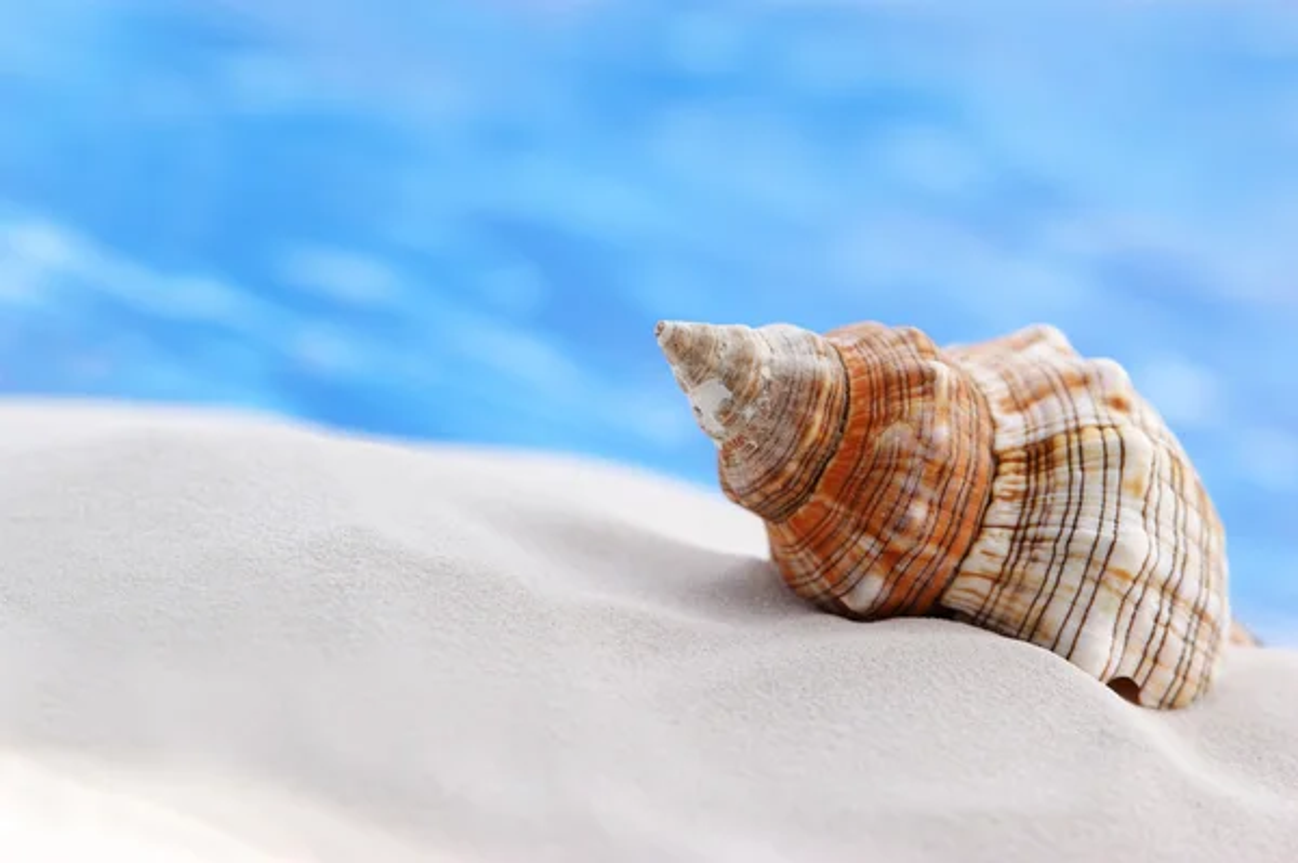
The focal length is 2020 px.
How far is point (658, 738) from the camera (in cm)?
23.0
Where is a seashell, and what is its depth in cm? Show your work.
Position in the image: (972, 492)
Edge pixels: (660, 344), (1249, 639)
Size in pixels = √((1249 - 660)² + (639 - 344)²) = 659 px
True size ≈ 9.0 cm
Distance = focal length · true size / size in pixels = 2020 · 9.0 / 659 = 27.6 cm
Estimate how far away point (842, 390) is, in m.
0.28
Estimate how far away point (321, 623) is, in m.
0.24
